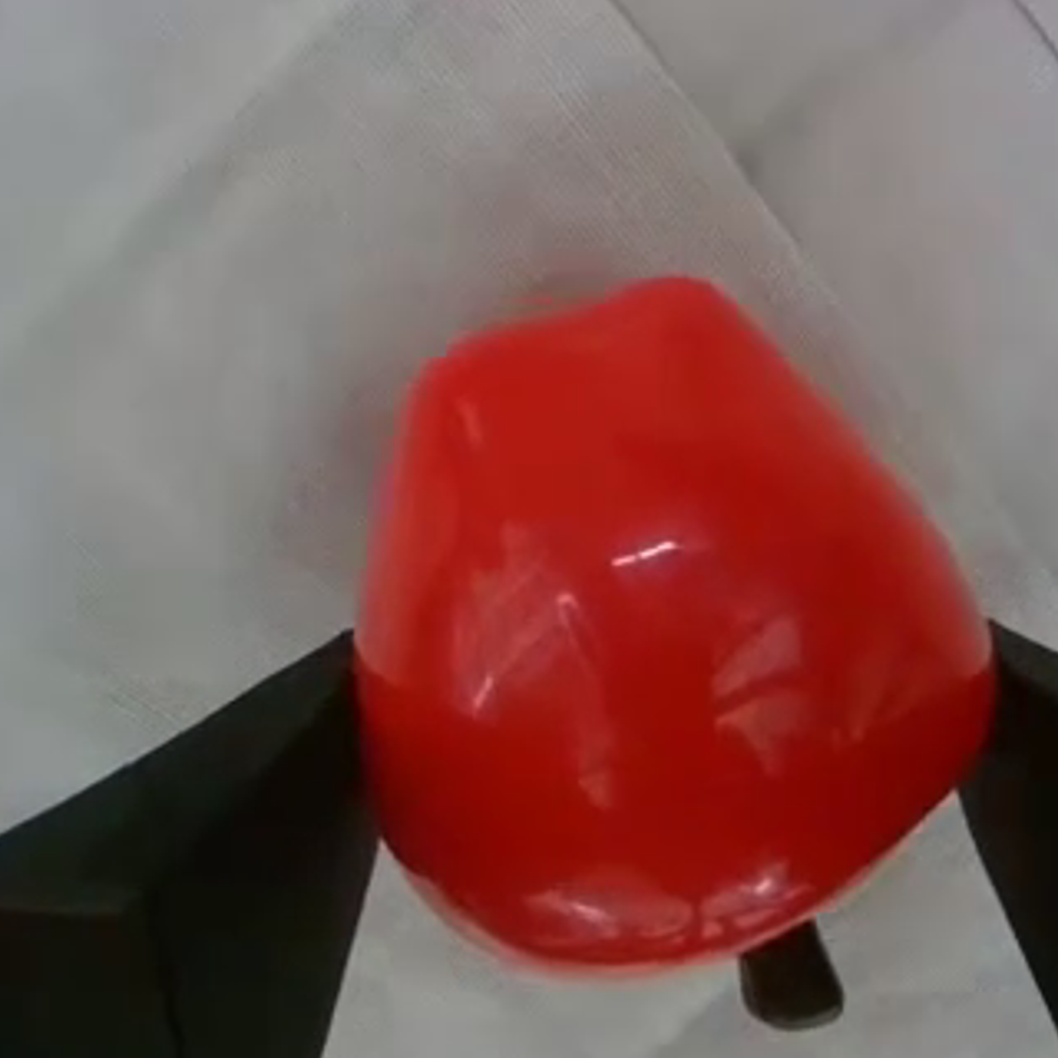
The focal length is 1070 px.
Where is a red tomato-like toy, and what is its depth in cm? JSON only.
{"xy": [672, 656], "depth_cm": 7.9}
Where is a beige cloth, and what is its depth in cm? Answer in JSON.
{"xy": [28, 180], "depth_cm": 10.8}
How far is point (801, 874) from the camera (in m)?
0.079
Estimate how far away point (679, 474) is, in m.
0.082
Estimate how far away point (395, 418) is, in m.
0.117
